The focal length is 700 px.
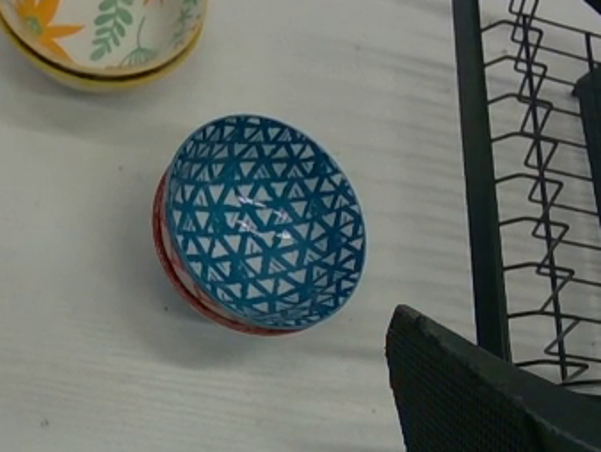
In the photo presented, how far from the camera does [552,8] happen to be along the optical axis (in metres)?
0.595

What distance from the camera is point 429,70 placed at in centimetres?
53.2

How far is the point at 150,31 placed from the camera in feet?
1.385

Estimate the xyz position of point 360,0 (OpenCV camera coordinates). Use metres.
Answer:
(0.043, -0.168, 0.531)

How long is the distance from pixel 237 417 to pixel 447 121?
0.872 feet

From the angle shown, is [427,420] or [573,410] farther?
[427,420]

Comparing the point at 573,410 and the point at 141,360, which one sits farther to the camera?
the point at 141,360

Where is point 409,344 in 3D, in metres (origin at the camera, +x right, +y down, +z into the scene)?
(0.021, 0.023, 0.137)

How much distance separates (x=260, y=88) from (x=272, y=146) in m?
0.091

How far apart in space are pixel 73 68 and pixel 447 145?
0.273 meters

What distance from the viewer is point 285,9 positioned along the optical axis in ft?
1.645

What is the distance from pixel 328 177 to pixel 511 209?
17.5 cm

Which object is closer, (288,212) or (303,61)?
(288,212)

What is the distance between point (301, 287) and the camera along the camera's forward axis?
0.392 meters

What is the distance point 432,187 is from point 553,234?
0.095 m

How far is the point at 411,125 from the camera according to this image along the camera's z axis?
507 millimetres

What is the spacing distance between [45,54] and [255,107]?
15.2 cm

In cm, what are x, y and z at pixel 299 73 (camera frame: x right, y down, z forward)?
(-0.2, -10.5, 48.6)

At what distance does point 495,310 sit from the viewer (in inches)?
13.14

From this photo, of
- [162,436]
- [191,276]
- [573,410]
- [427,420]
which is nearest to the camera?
[573,410]

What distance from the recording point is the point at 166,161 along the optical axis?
42.5cm

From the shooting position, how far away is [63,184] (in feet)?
1.292

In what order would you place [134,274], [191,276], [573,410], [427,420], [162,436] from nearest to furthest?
[573,410]
[427,420]
[191,276]
[162,436]
[134,274]
